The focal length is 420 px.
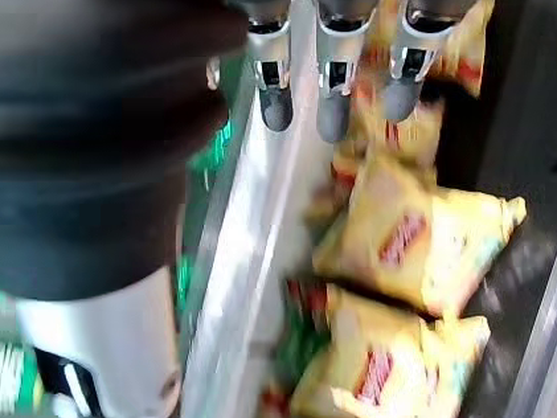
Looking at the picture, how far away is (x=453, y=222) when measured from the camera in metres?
0.500

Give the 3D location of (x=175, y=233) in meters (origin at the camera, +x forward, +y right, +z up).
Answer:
(0.068, -0.017, -0.004)

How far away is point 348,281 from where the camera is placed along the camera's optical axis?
1.722 ft

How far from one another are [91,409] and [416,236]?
18.56 inches

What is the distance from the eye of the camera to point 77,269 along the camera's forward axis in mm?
60

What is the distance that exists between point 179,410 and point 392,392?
0.458 metres

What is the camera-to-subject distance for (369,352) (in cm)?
48.8

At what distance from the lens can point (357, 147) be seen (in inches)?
21.52

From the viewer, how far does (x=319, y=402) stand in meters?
0.509

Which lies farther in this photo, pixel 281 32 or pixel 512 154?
pixel 512 154

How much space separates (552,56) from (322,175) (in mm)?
317

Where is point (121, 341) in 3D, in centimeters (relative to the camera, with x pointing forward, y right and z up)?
(6.7, -2.6, -2.2)

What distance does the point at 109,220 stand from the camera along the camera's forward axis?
0.189 ft

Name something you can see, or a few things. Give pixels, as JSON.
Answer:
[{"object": "bags", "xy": [418, 244]}]

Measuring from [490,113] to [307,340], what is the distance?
39.0cm

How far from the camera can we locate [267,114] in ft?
0.621

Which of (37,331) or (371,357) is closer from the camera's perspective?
(37,331)

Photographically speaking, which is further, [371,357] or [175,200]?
[371,357]
